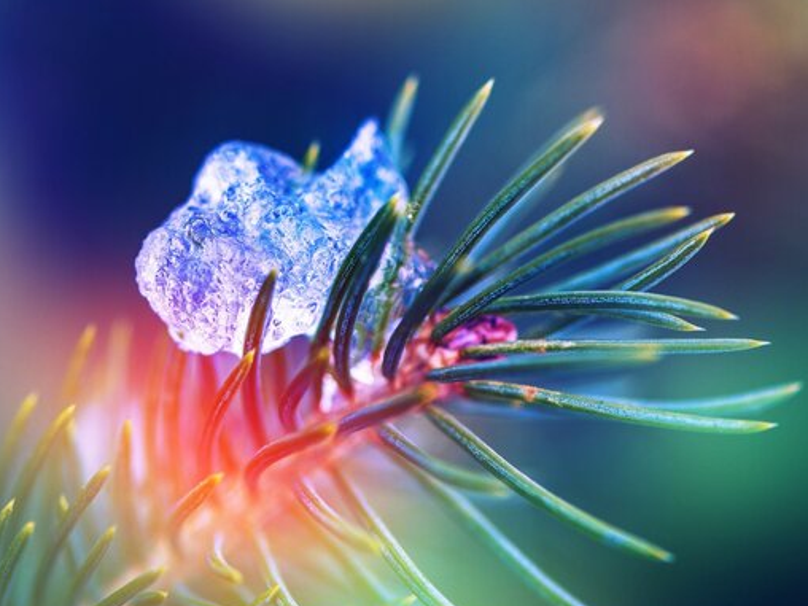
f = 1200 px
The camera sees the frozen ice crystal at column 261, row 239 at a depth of 64mm.
